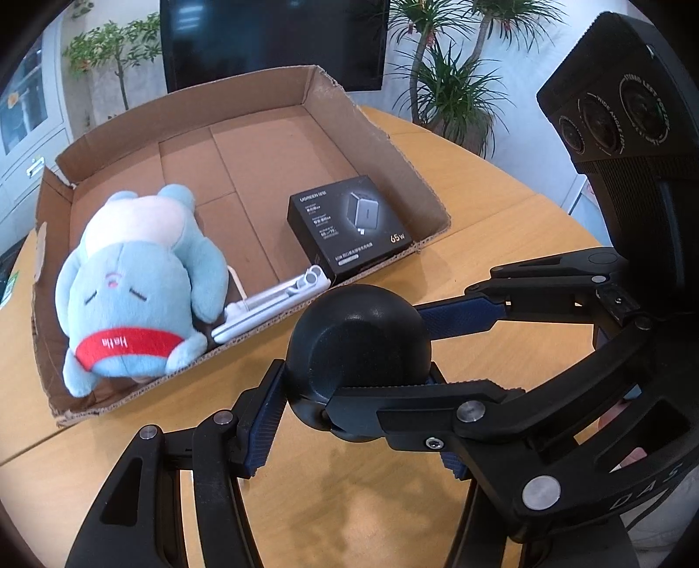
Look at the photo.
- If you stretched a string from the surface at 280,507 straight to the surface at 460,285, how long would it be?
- around 30 cm
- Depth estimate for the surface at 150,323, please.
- around 14 cm
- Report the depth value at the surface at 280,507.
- around 16 cm
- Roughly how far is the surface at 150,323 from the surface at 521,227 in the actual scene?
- around 53 cm
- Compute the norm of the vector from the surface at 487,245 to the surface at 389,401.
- around 36 cm
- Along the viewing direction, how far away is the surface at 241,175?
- around 30 cm
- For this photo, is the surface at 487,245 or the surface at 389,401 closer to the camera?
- the surface at 389,401
